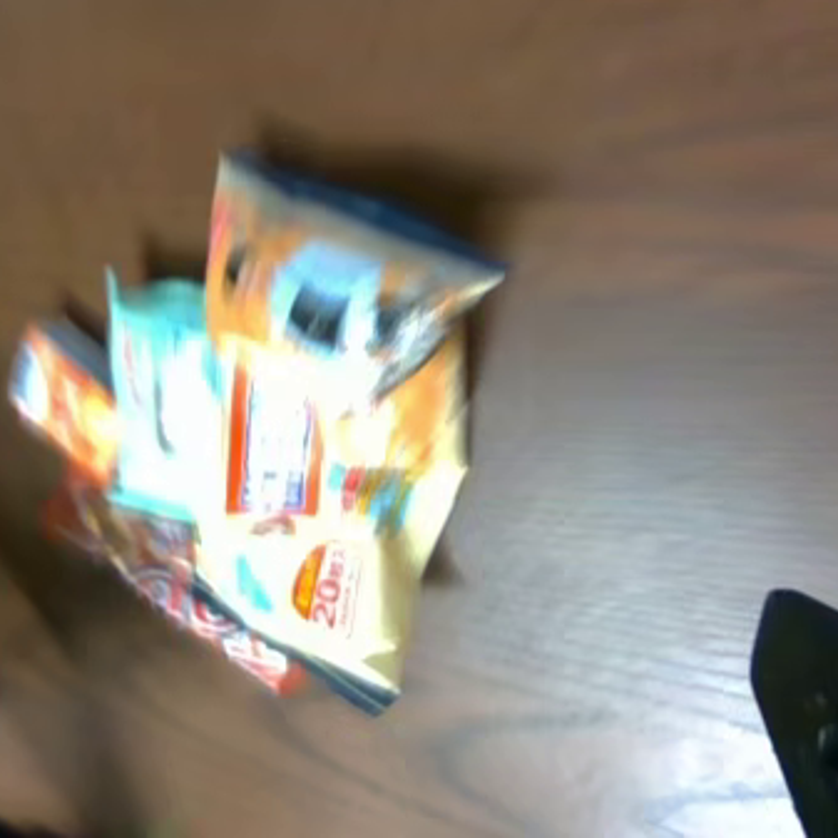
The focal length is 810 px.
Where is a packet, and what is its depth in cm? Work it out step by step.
Position in the image: (344, 282)
Edges: (288, 350), (372, 200)
Size in pixels = √((372 − 288)² + (350 − 200)²) = 172 px
Real size ≈ 6.7 cm
Distance from the camera = focal length × real size / size in pixels = 810 × 6.7 / 172 = 31.6 cm
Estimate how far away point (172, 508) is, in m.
0.41
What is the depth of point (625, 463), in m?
0.31
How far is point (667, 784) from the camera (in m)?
0.34
